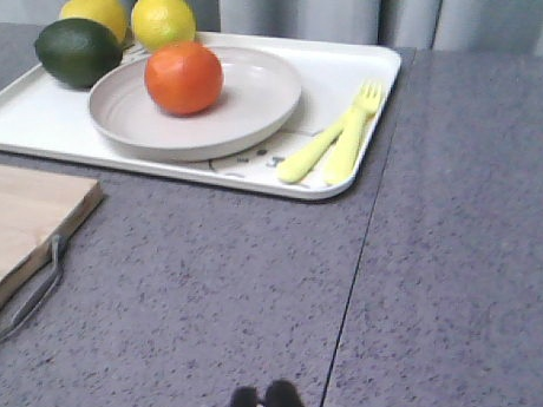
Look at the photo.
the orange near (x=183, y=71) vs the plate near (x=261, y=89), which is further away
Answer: The plate.
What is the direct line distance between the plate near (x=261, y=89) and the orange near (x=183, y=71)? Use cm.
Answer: That's roughly 10.5 cm.
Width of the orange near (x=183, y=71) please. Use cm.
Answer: That'd be about 6.9 cm.
